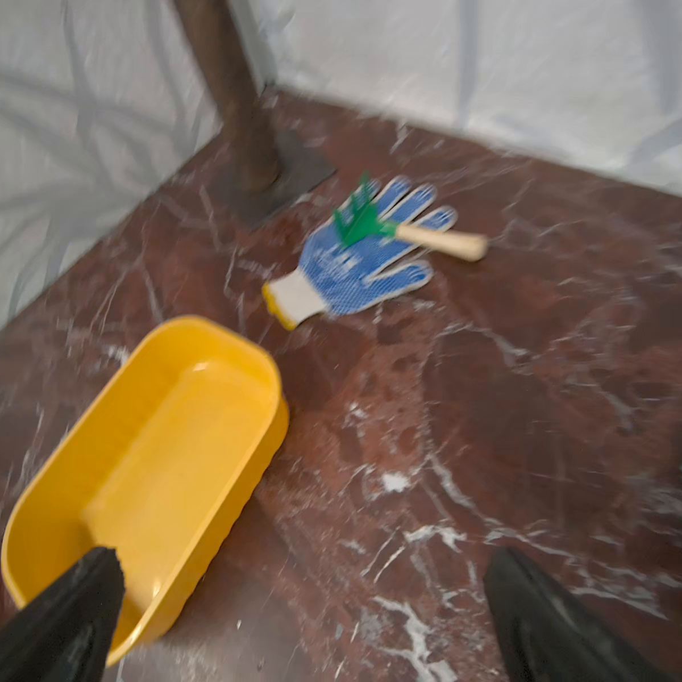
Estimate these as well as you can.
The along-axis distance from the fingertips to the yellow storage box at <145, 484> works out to 8.5 in.
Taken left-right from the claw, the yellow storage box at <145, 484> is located 6.1 in to the left.
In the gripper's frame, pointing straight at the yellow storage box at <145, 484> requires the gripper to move down.
